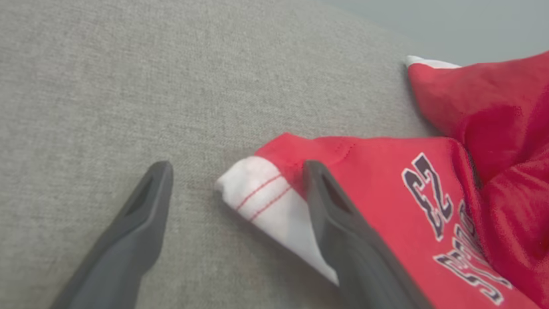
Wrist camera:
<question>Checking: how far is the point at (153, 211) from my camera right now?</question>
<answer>approximately 3in</answer>
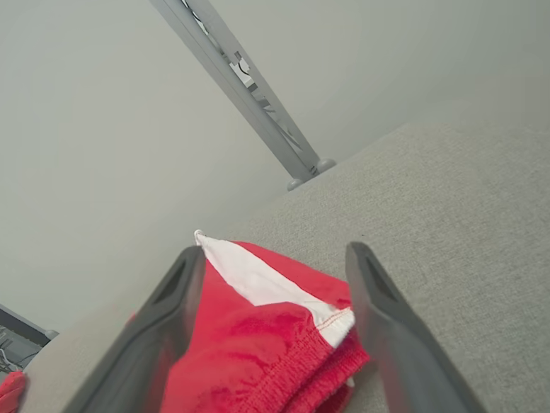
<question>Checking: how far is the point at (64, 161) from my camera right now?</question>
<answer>approximately 28in</answer>
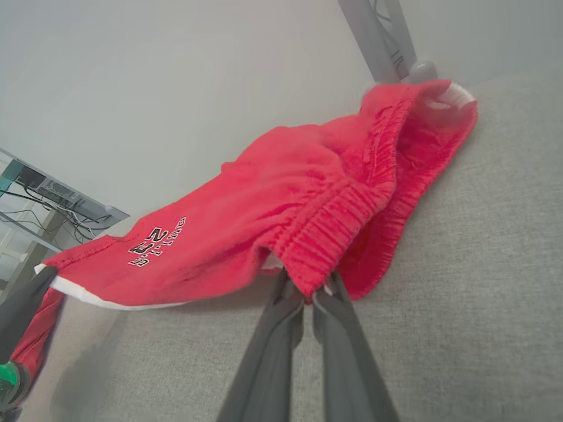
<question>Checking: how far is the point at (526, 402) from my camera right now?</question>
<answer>approximately 4in</answer>
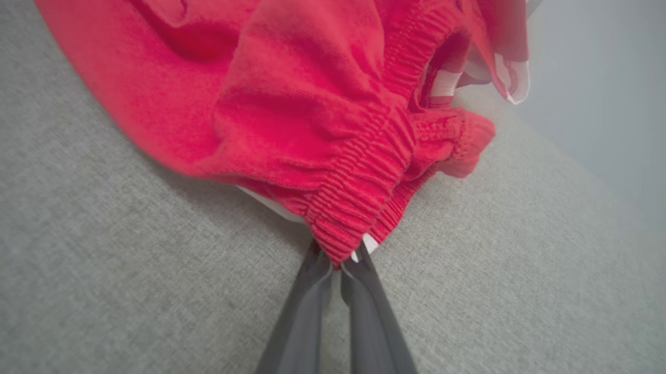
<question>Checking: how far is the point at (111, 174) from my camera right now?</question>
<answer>approximately 4in</answer>
